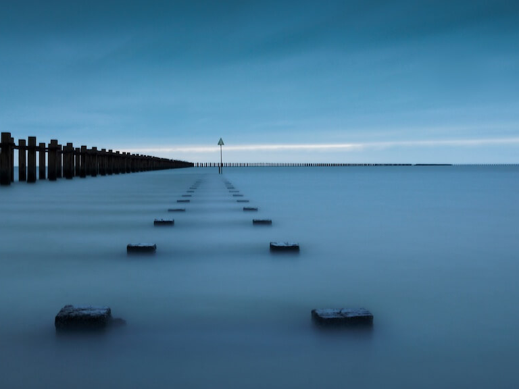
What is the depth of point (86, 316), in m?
2.646
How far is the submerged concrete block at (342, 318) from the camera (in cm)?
272.1
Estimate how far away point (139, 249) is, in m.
4.910
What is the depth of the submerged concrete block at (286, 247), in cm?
510.2
